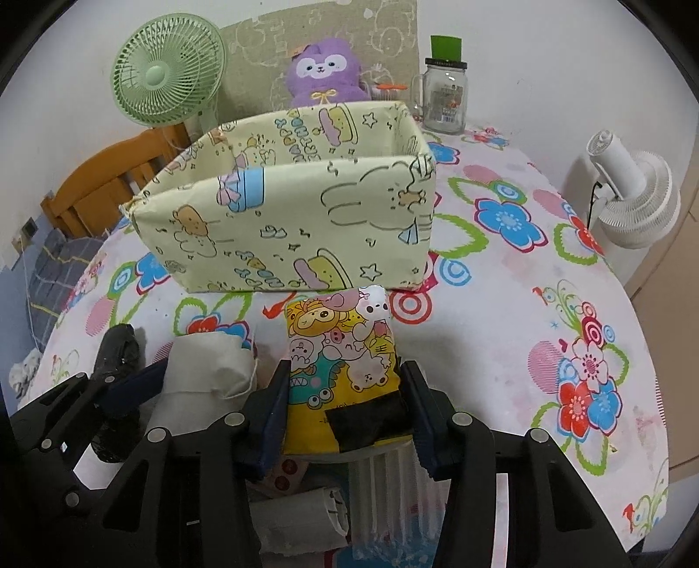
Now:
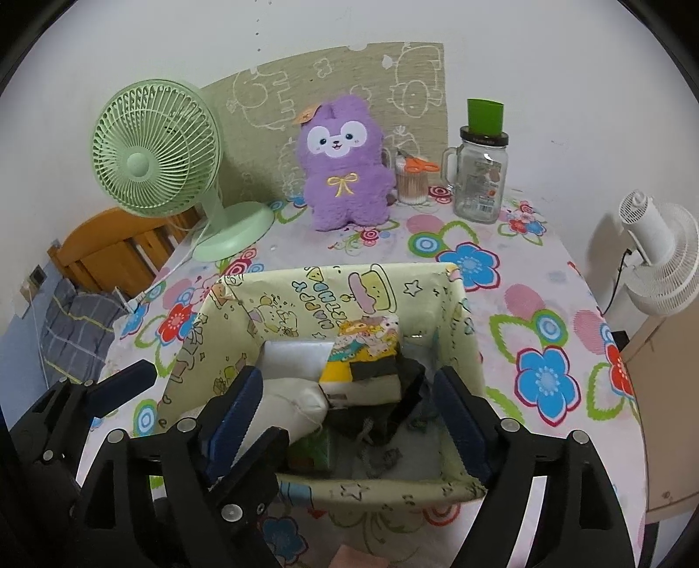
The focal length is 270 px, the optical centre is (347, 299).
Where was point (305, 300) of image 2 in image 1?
[283, 136]
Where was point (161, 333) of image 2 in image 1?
hidden
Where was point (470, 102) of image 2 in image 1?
[433, 37]
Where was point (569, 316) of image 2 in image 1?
[528, 190]
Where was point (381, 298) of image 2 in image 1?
[344, 129]
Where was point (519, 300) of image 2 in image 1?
[477, 173]
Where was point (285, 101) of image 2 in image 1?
[280, 42]
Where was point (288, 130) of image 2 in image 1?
[280, 66]
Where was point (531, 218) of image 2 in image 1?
[495, 136]
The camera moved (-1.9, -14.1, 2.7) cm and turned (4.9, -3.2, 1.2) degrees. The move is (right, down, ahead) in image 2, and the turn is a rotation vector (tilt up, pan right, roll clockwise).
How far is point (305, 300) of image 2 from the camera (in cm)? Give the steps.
Same point in image 1: (283, 136)
Lens distortion: too large to triangulate
Estimated depth: about 21.5 cm
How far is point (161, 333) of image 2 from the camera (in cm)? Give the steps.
Same point in image 1: hidden, so can't triangulate
Estimated depth: about 31.8 cm
